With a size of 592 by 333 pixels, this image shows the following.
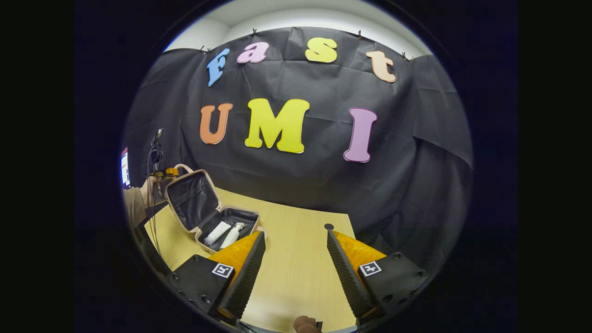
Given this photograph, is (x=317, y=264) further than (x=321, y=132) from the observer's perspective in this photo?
No

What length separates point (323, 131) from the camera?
0.74m

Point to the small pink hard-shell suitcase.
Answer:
(203, 213)

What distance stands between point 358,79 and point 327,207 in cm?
87.5

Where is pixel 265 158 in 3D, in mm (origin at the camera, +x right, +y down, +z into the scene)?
(-164, -139, 844)

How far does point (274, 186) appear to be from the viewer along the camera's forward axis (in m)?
0.90

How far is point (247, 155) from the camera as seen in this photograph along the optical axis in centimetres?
86.6

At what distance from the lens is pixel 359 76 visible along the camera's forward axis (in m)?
0.59

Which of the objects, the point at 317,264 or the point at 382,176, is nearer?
the point at 317,264

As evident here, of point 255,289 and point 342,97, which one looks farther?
point 342,97

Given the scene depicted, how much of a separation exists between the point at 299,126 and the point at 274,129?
0.447 feet

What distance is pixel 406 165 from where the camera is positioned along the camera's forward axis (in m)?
0.72

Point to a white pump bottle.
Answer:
(231, 235)

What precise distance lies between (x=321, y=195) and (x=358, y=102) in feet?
2.07

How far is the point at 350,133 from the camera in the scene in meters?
0.72

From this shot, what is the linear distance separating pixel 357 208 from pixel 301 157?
1.588 feet

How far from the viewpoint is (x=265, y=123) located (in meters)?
0.78

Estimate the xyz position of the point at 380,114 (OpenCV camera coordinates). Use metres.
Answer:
(0.466, -0.400, 0.653)

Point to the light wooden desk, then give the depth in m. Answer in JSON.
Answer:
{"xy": [296, 259], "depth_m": 0.539}

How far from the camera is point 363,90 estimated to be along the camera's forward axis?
24.49 inches
